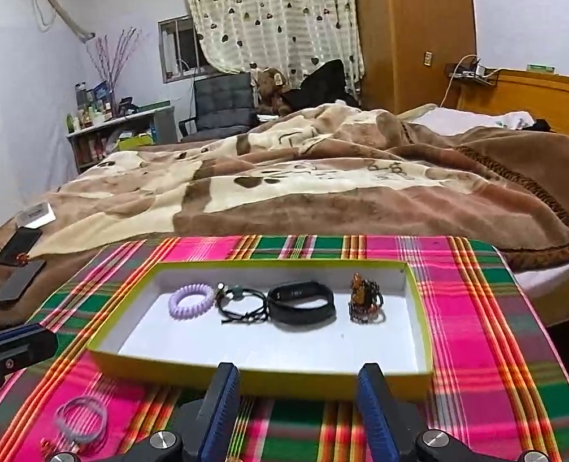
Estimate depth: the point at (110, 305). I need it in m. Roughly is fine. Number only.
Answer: 0.37
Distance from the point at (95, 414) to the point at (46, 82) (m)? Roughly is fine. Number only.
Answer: 2.53
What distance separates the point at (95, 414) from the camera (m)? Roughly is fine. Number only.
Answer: 0.22
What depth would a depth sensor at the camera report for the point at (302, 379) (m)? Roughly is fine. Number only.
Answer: 0.22
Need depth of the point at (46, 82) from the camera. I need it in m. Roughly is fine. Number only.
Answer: 1.85
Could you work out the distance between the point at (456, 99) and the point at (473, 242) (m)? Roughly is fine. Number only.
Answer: 1.80
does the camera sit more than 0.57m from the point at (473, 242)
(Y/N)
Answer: N
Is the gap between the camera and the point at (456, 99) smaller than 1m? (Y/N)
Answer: N
